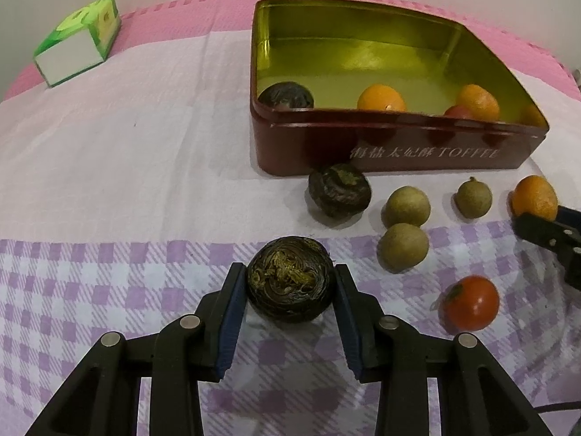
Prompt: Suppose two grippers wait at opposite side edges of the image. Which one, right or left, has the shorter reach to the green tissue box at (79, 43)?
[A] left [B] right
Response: A

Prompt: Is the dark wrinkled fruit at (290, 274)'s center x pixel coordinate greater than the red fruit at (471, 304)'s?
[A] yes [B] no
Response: B

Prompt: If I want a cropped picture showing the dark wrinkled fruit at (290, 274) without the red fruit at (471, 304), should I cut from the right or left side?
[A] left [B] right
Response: B

